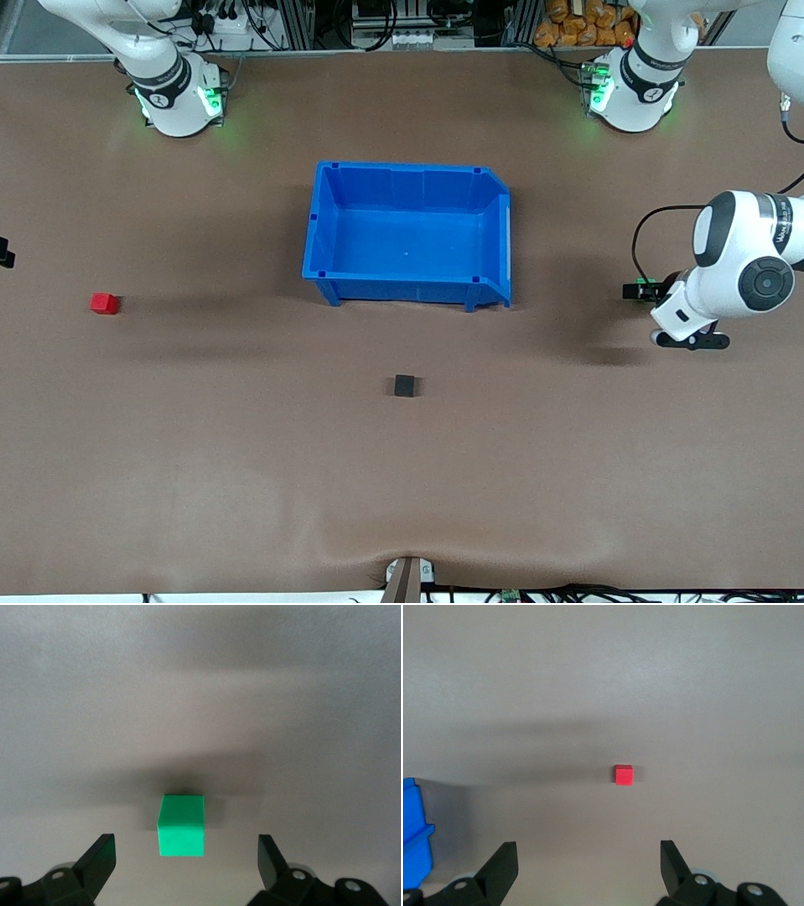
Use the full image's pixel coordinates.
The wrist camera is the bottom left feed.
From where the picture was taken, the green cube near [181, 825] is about 172 millimeters away.
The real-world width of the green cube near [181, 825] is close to 33 millimeters.
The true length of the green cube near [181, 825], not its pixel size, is 47 millimeters.
